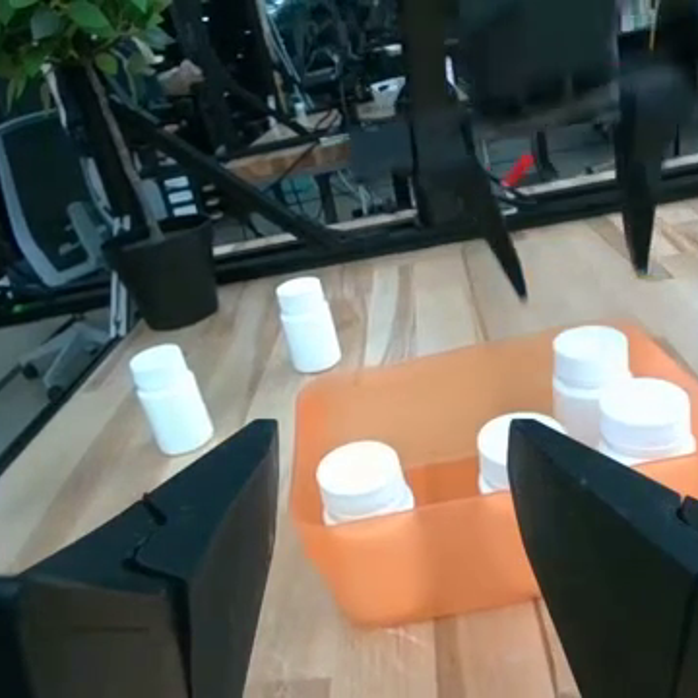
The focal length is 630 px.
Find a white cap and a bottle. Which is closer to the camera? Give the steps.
White cap: at (590, 348), depth ≈ 27.6 cm
Bottle: at (167, 390), depth ≈ 42.7 cm
Comparison: 27.6 < 42.7
Closer: white cap
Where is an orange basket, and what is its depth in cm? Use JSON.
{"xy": [425, 563], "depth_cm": 25.5}
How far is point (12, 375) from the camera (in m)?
2.951
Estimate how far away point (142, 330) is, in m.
0.697
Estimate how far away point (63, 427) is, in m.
0.527
